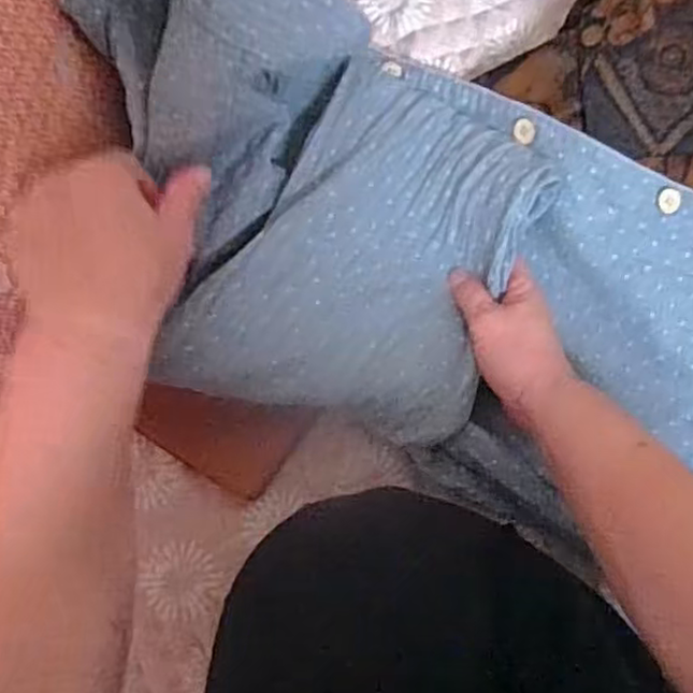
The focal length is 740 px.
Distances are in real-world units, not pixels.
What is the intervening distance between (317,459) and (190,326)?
139 millimetres

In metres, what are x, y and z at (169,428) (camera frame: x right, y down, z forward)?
(-0.127, 0.062, 0.566)

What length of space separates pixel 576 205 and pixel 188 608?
1.319 ft

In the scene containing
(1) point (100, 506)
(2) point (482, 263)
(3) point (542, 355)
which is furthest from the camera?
(2) point (482, 263)

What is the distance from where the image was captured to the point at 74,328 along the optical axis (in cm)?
40.2

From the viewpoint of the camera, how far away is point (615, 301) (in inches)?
20.78

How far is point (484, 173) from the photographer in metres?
0.518

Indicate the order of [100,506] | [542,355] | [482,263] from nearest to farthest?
1. [100,506]
2. [542,355]
3. [482,263]

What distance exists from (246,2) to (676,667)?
0.452 meters

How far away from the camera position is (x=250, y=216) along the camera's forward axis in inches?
20.90

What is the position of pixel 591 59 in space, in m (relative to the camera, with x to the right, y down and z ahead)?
(0.168, -0.195, 0.505)

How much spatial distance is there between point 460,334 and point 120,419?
22.6 centimetres

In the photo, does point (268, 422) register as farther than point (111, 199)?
Yes

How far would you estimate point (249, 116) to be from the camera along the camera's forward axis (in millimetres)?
514

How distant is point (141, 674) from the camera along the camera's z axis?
21.40 inches

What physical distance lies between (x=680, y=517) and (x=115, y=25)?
444mm

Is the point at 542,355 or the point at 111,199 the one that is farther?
the point at 542,355

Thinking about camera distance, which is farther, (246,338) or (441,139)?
(441,139)

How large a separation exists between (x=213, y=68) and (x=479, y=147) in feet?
0.597

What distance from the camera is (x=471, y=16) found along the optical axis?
0.600m

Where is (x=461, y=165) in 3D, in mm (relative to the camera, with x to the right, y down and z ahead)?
(84, -127, 534)

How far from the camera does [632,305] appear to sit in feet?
1.716

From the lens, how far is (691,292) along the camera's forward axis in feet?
1.685
